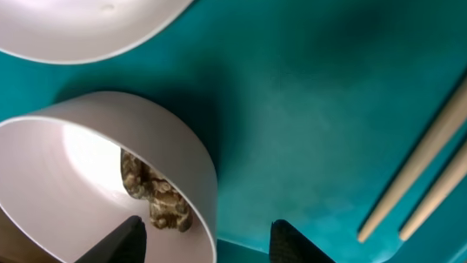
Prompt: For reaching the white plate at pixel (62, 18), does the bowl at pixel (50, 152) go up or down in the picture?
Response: up

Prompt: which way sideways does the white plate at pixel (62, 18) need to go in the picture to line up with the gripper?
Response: right

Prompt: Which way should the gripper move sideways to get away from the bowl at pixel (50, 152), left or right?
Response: right

